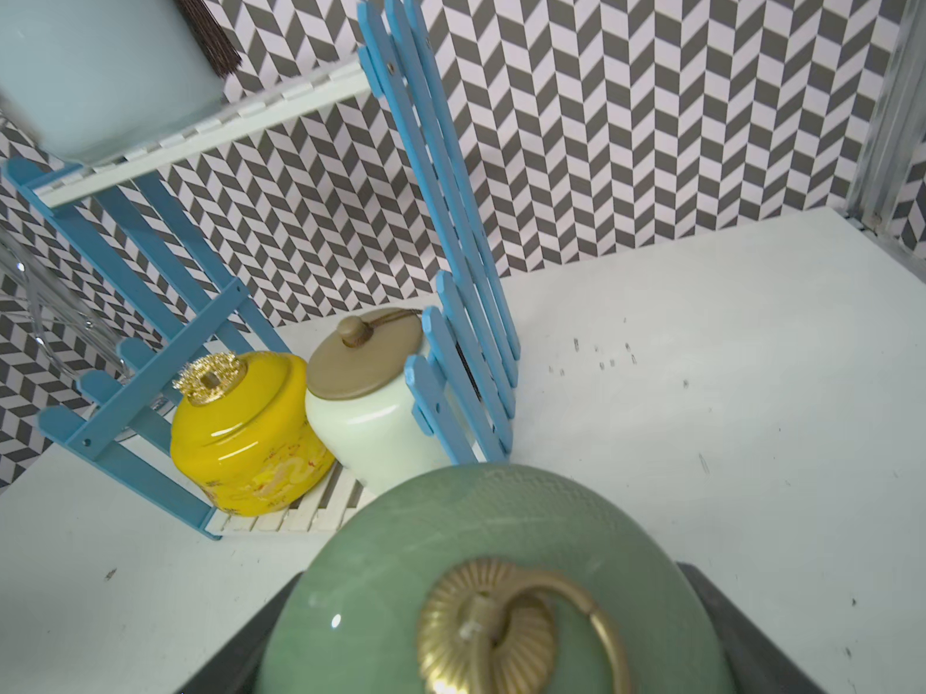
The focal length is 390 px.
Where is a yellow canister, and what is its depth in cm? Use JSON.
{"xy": [247, 448], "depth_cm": 31.0}
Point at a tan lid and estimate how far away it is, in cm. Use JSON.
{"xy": [360, 357], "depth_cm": 29.1}
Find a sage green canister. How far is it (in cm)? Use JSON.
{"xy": [513, 514], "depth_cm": 7.1}
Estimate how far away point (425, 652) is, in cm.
5.6
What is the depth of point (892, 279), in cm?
36.9
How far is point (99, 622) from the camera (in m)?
0.344
